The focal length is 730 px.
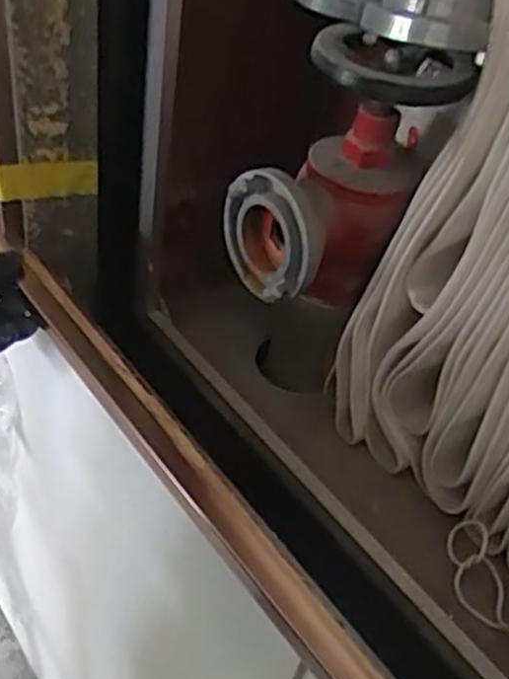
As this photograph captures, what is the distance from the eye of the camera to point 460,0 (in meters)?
0.545

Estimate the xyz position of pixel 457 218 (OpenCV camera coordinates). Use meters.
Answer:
(0.148, -0.085, 0.583)

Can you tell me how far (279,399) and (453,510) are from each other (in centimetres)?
20.9

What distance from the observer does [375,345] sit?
665mm

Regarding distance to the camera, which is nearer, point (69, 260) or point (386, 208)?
point (386, 208)

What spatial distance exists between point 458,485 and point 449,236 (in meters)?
0.203

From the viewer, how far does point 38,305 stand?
23.38 inches

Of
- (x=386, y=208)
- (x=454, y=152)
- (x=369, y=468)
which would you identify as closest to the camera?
(x=454, y=152)

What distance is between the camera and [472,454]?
0.612 metres

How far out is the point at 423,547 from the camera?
62.0 centimetres

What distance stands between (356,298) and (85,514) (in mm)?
343

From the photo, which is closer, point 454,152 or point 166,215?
point 454,152

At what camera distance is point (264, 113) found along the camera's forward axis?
757 millimetres

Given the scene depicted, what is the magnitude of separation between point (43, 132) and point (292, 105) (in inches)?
9.32

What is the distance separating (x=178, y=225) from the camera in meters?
0.763

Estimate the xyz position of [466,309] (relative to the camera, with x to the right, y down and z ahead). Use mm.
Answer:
(159, -19, 588)

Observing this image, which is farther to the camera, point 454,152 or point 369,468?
point 369,468

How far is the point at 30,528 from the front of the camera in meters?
0.931

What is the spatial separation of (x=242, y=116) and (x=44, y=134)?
233 millimetres

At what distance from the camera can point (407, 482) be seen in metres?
0.670

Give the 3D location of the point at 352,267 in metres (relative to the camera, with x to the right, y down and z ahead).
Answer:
(0.082, -0.057, 0.653)

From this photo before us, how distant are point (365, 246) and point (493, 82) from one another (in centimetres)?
15.4

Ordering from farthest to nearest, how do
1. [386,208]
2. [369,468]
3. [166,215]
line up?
[166,215] > [369,468] > [386,208]
